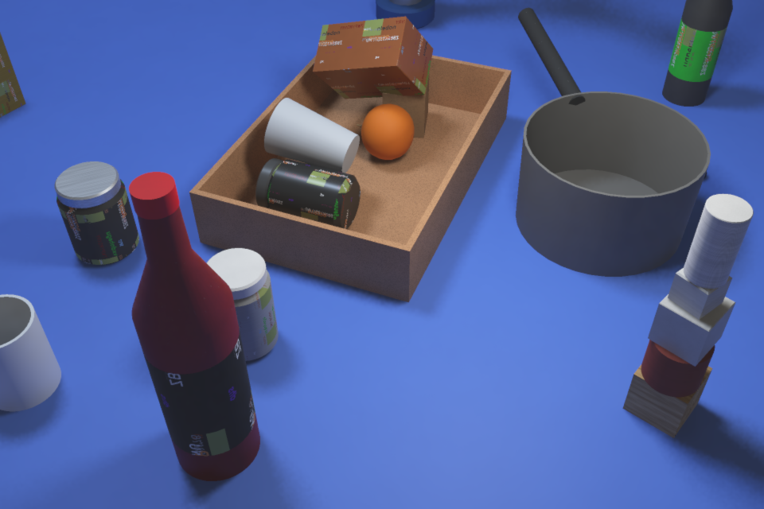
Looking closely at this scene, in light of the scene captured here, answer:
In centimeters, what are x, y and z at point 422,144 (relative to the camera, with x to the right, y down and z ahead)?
(5.5, -14.7, 107.9)

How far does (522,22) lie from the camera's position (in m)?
1.05

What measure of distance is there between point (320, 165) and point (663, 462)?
1.594ft

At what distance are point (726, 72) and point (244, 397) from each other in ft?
3.00

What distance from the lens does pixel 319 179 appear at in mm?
915

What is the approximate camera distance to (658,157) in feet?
3.20

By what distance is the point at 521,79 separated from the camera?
3.945ft

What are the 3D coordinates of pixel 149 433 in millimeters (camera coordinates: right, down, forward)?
(-216, 166, 752)

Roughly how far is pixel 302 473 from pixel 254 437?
54 millimetres

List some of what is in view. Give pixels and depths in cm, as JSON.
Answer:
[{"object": "jar", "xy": [249, 298], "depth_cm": 75.6}]

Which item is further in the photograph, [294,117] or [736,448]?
[294,117]

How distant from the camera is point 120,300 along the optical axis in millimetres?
878

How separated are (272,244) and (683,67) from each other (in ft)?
2.05

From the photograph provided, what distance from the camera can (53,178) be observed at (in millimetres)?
1037

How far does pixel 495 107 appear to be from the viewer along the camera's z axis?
1039mm

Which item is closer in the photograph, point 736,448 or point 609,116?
point 736,448

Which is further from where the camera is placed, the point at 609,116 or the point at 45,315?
the point at 609,116

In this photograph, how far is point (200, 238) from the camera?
0.94m
